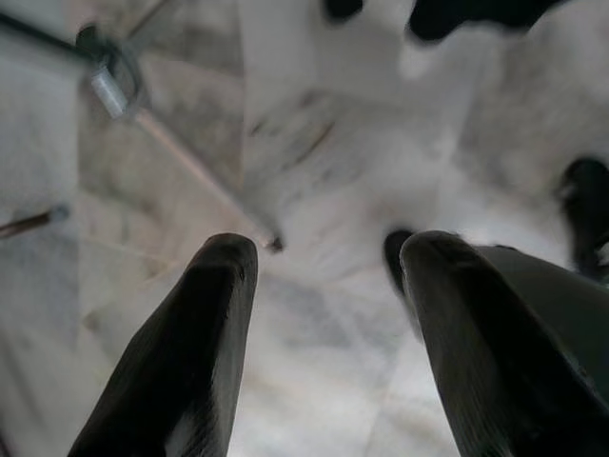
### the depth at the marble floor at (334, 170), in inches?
25.3 inches

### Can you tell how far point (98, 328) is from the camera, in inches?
31.8 inches

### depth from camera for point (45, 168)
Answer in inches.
30.9 inches

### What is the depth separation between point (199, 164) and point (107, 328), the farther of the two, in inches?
12.8 inches

